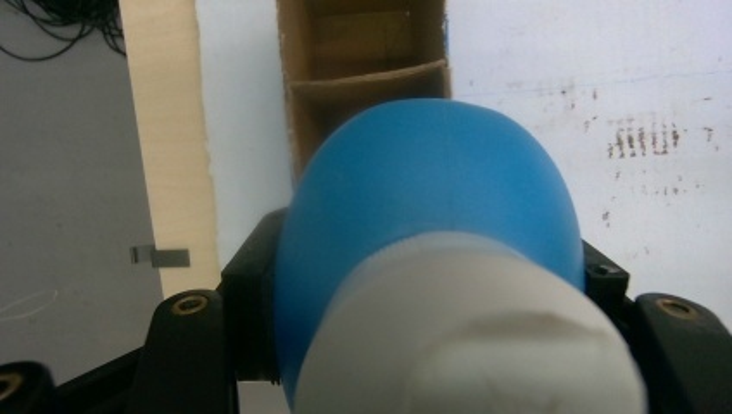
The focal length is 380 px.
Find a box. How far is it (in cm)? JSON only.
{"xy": [361, 47], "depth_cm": 37.9}
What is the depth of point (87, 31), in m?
1.074
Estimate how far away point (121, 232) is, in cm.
113.6
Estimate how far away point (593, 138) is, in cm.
38.4
